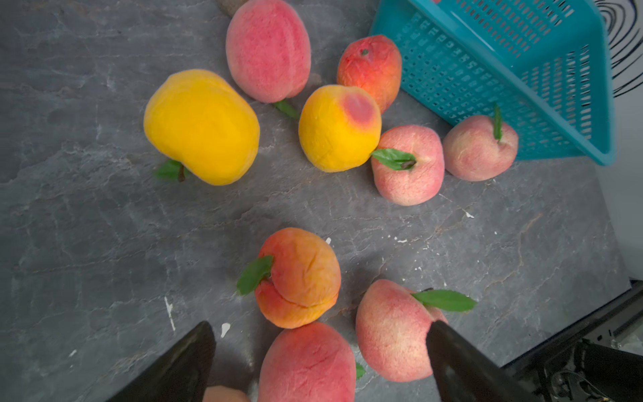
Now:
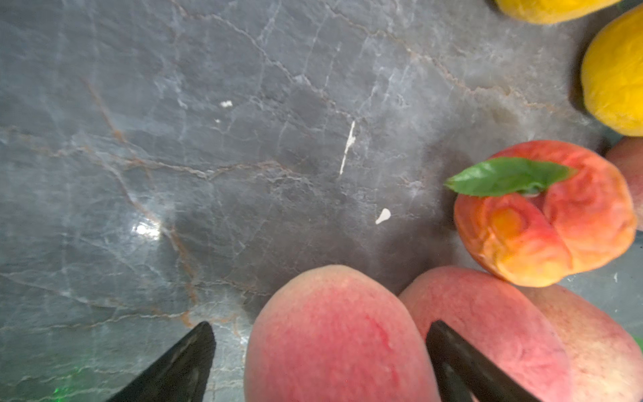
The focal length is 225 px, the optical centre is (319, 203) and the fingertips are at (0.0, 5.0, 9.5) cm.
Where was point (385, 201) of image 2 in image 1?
[220, 319]
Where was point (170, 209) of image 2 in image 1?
out of view
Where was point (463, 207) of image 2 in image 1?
[257, 297]
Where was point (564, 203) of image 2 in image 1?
[276, 277]
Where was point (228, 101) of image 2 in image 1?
[73, 350]
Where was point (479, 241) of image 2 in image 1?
[268, 315]
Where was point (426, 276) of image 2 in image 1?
[272, 347]
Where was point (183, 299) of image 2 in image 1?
out of view
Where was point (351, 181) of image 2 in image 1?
[185, 328]
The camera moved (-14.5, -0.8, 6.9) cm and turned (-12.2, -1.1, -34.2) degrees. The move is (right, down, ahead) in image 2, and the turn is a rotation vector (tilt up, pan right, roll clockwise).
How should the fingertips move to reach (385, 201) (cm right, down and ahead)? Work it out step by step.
Same point in image 1: (220, 319)
Lens distortion: small
With the camera's turn undone = (220, 319) rotated by (12.2, 1.1, 34.2) degrees = (198, 198)
Shift in x = 198 − 385 = -187 px
Pixels from centre = 198 − 319 = -121 px
Depth = (focal length × move right − pixels from centre × move ahead) / shift = (225 × (-14.5) − (-121) × 6.9) / (-187) = (-3262.5 − (-834.9)) / (-187) = -2427.6 / (-187) = 13.0 cm
Right of the camera = (x − centre x) × depth / focal length = (385 − 319) × 13.0 / 225 = 3.8 cm
Down from the camera = (y − centre y) × depth / focal length = (201 − 203) × 13.0 / 225 = -0.1 cm
From the fingertips = (right, down, depth) − fingertips = (3.8, -0.1, 13.0) − (0.0, 5.0, 9.5) = (3.8, -5.1, 3.5) cm
Between the fingers? no
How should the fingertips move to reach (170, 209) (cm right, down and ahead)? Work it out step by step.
Same point in image 1: out of view, so can't triangulate
Depth ≈ 9.7 cm
Right of the camera = (x − centre x) × depth / focal length = (170 − 319) × 9.7 / 225 = -6.4 cm
Down from the camera = (y − centre y) × depth / focal length = (209 − 203) × 9.7 / 225 = 0.3 cm
From the fingertips = (right, down, depth) − fingertips = (-6.4, 0.3, 9.7) − (0.0, 5.0, 9.5) = (-6.4, -4.7, 0.2) cm
Between the fingers? no
